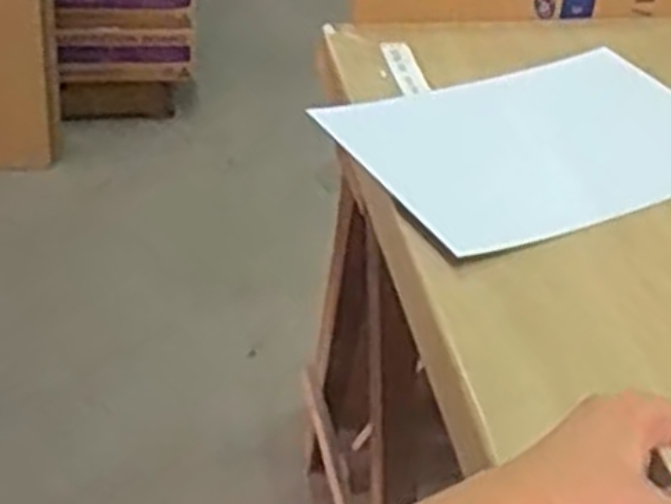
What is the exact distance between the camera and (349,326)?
4.861ft

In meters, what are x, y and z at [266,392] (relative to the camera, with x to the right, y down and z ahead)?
(-0.129, 0.275, 2.124)

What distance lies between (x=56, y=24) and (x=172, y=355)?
1.060 m

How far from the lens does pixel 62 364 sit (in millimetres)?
2224

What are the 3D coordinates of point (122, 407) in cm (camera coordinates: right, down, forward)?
(-41.3, 30.1, 215.2)

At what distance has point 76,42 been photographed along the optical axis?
283.5 cm

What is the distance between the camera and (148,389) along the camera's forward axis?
217.6 centimetres

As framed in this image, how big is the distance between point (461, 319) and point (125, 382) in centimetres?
152.8

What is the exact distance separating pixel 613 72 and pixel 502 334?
0.431m

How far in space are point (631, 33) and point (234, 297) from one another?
127.1cm

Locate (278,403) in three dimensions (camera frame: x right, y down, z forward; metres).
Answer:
(-0.103, 0.294, 2.102)

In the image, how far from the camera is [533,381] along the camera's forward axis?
2.367 feet

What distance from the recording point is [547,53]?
119.7cm

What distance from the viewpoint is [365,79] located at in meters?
1.212

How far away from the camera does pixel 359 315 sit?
1.451m

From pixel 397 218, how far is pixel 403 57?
34.0cm

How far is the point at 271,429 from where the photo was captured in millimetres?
2070
